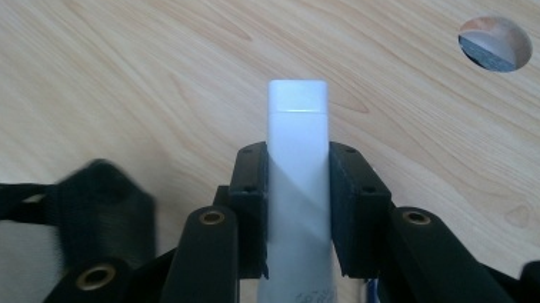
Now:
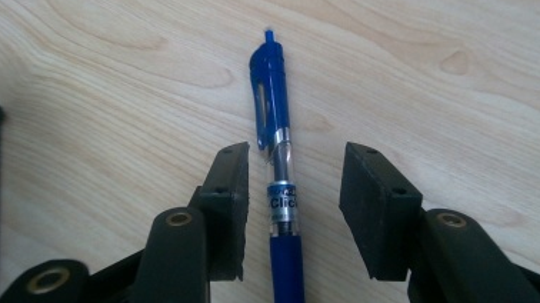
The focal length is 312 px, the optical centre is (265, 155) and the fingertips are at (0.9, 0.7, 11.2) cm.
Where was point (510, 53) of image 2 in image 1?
out of view
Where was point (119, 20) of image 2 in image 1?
[244, 131]
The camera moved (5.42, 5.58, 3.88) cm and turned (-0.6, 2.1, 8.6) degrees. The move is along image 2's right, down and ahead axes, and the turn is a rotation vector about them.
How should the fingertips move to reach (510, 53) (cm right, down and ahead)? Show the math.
Match in image 1: out of view, so can't triangulate
Depth ≈ 14.8 cm
Right of the camera ≈ 11.8 cm
Down from the camera ≈ -4.9 cm
Offset = (right, down, depth) − fingertips = (11.8, -4.9, 14.8) − (0.9, 0.7, 11.2) = (10.9, -5.6, 3.6) cm
If I closed now, would that point be between the fingertips? no
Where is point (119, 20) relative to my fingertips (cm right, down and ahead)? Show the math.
Match in image 1: (244, 131)
Lens distortion: small
With the camera's turn undone = (244, 131) rotated by (0.6, -2.1, -8.6) degrees = (229, 132)
Shift in y = 132 − 20 = 112 px
Pixels from centre = 132 − 155 = -23 px
Depth = (focal length × move down − pixels from centre × move ahead) ÷ shift = (312 × 5.58 − (-23) × 3.88) ÷ 112 = (1740.96 − (-89.24)) ÷ 112 = 1830.2 ÷ 112 = 16.3 cm
Right of the camera = (x − centre x) × depth ÷ focal length = (119 − 265) × 16.3 ÷ 312 = -7.6 cm
Down from the camera = (y − centre y) × depth ÷ focal length = (20 − 155) × 16.3 ÷ 312 = -7.1 cm
Offset = (right, down, depth) − fingertips = (-7.6, -7.1, 16.3) − (0.9, 0.7, 11.2) = (-8.5, -7.8, 5.1) cm
If I closed now, would that point be between the fingertips? no
